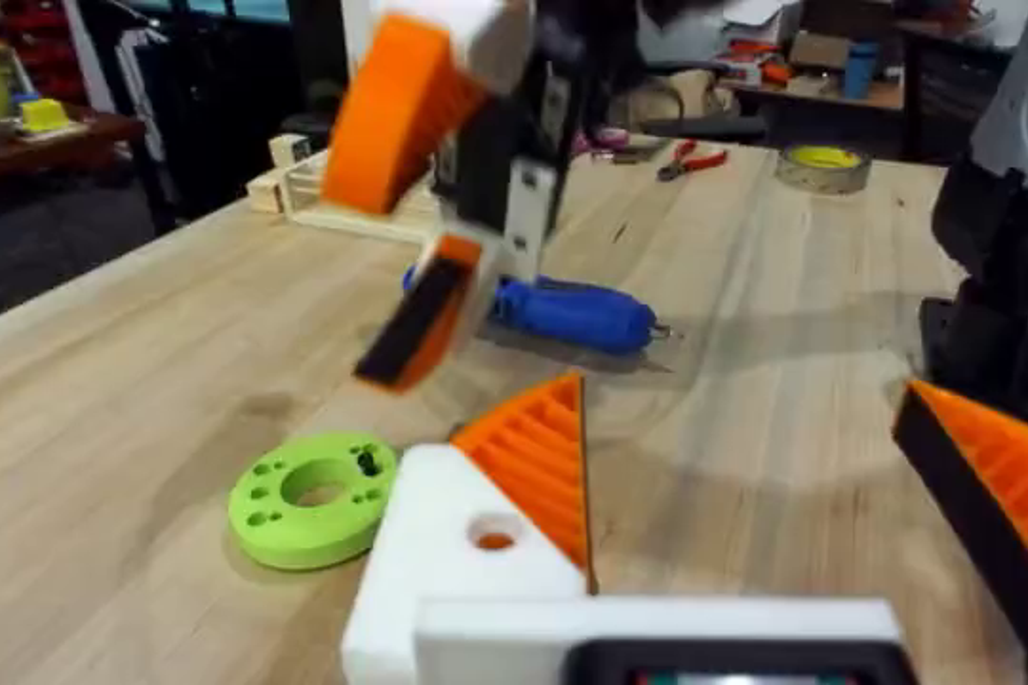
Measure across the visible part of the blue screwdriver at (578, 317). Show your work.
Real size: about 4.4 cm
Edge pixels: (572, 344), (587, 284)
Size in the image = sqrt((587 - 572)^2 + (344 - 284)^2) = 62 px
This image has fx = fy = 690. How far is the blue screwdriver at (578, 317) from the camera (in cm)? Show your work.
Distance from the camera = focal length * real size / size in the image = 690 * 4.4 / 62 = 49.0 cm
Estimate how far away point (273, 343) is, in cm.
52.1
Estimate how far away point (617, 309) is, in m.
0.486
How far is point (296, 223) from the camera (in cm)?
71.2
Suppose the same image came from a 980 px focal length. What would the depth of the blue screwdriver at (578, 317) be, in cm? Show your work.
Distance from the camera = focal length * real size / size in the image = 980 * 4.4 / 62 = 69.5 cm
